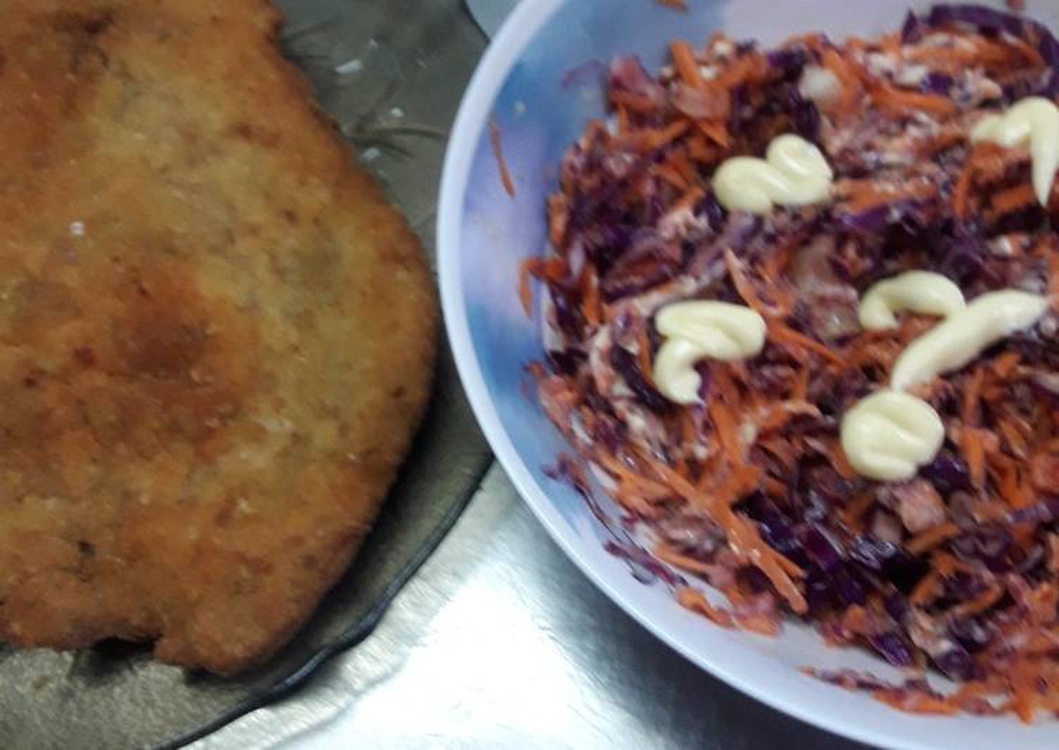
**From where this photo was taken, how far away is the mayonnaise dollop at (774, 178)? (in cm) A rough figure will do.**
49 centimetres

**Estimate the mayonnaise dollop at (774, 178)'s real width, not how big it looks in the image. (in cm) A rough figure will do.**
2 centimetres

